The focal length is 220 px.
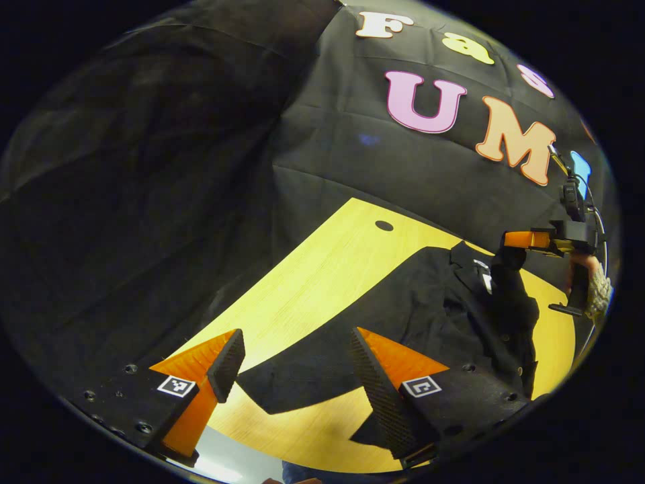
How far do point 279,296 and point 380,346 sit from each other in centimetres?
20.4

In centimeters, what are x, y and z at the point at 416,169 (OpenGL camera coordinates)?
(35.3, 30.1, -68.7)

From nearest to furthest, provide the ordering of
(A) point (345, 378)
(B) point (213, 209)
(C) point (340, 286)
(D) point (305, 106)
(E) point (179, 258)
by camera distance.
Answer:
(A) point (345, 378) < (C) point (340, 286) < (E) point (179, 258) < (B) point (213, 209) < (D) point (305, 106)

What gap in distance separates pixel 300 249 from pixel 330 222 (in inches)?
5.49

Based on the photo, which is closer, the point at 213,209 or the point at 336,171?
the point at 213,209

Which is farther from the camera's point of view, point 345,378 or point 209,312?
point 209,312

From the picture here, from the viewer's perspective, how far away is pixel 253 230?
872 millimetres

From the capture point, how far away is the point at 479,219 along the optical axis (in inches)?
25.35

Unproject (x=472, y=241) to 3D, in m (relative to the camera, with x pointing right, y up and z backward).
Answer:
(0.597, 0.004, -0.690)

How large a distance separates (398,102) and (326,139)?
0.35 metres

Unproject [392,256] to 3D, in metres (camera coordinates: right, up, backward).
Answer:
(0.143, -0.033, -0.418)

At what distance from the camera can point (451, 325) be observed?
10.09 inches

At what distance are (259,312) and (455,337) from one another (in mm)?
286

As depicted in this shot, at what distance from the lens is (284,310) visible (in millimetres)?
265

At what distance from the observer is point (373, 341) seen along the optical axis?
0.11 m

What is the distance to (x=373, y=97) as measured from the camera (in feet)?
2.04

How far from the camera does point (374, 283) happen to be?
0.34m

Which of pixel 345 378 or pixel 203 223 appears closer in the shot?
pixel 345 378

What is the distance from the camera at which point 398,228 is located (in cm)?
53.7

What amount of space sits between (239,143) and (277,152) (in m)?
0.25

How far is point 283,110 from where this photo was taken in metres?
0.70

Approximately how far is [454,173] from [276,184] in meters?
0.74

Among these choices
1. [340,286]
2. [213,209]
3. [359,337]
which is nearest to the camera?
[359,337]
